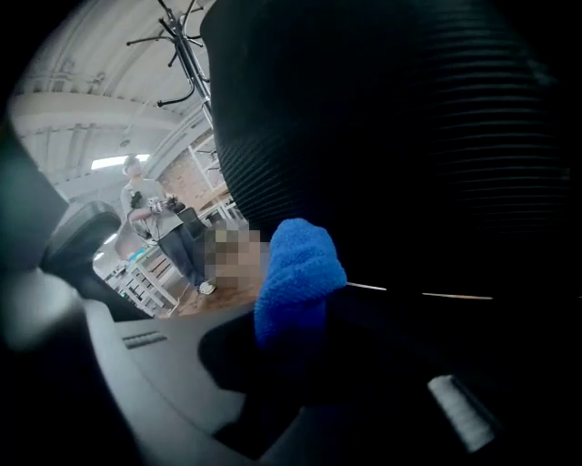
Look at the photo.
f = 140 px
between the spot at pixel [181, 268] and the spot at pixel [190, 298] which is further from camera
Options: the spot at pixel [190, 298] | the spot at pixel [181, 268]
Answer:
the spot at pixel [190, 298]
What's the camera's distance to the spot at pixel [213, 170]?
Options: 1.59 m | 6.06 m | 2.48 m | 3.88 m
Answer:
2.48 m
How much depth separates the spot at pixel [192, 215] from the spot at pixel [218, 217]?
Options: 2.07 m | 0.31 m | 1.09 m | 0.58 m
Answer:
0.58 m
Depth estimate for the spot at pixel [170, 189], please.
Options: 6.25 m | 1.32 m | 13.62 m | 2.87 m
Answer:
2.87 m
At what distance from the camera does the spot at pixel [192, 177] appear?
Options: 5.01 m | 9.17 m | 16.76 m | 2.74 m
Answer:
2.74 m
